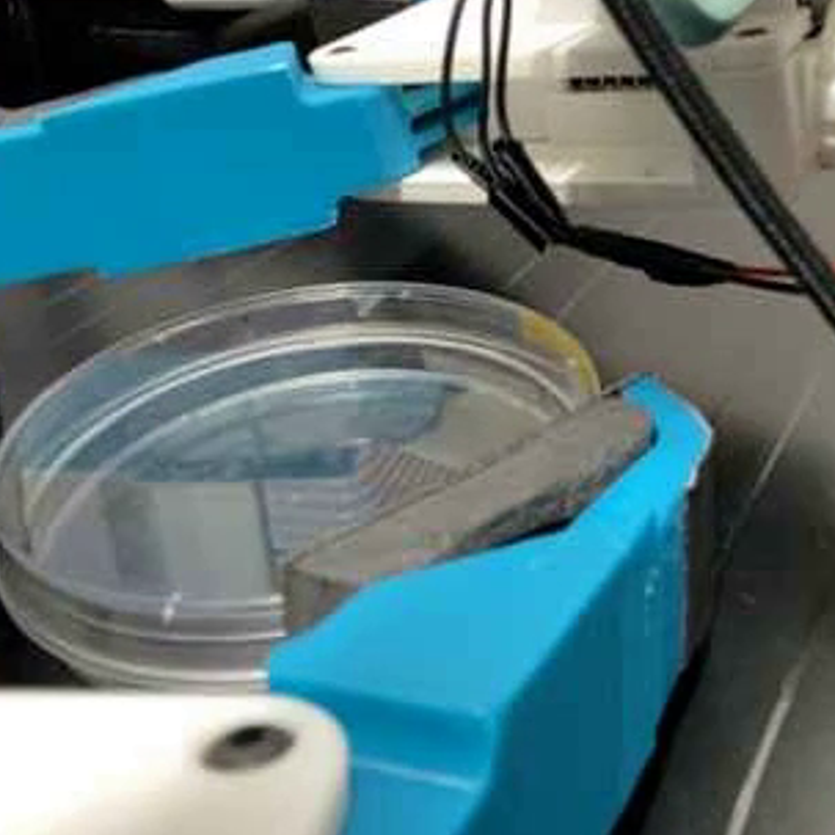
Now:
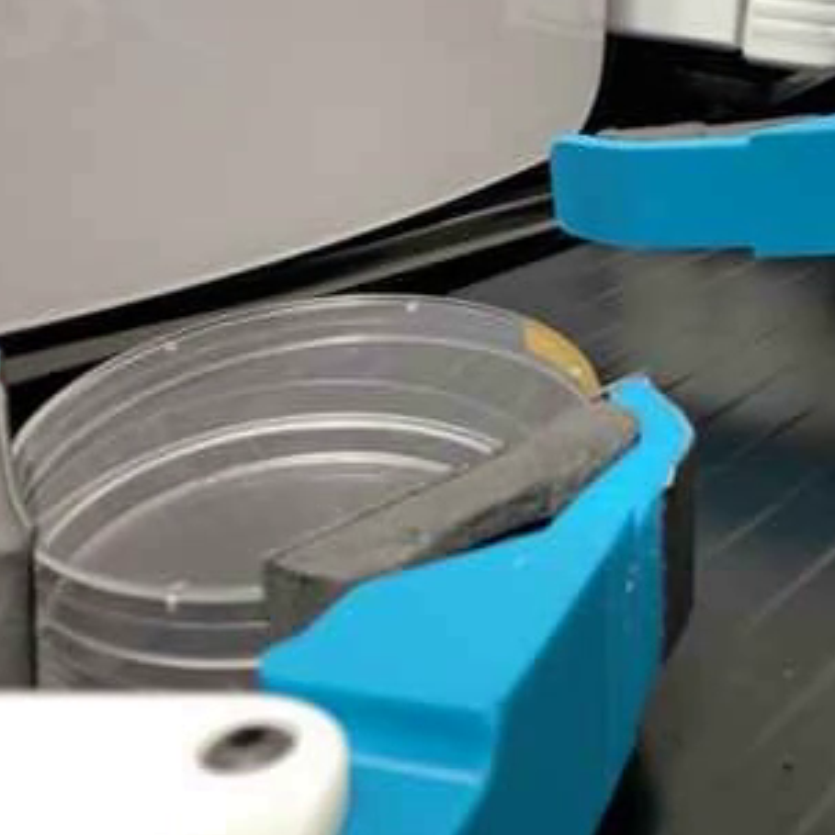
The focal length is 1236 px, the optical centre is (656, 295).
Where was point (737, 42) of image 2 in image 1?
out of view
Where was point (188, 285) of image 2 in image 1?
out of view
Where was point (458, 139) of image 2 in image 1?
out of view
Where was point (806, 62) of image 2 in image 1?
out of view
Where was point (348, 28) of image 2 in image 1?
out of view
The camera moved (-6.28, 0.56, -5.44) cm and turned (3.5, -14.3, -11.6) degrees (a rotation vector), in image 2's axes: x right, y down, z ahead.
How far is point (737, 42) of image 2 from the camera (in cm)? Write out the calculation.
Same point in image 1: out of view, so can't triangulate
Depth by eye ~ 44.2 cm
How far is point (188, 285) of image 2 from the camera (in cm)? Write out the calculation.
Same point in image 1: out of view, so can't triangulate
Depth by eye ~ 30.2 cm
